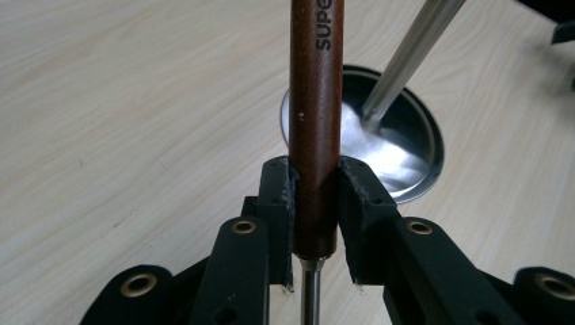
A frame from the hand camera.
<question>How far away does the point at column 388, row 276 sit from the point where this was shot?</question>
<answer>0.076 m</answer>
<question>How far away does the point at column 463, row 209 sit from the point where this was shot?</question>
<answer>0.237 m</answer>
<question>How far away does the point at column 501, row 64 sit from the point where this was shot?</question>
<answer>0.352 m</answer>
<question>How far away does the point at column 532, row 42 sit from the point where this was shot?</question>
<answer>0.391 m</answer>
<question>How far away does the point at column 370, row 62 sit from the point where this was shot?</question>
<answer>0.306 m</answer>
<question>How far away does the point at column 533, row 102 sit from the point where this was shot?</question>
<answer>0.327 m</answer>
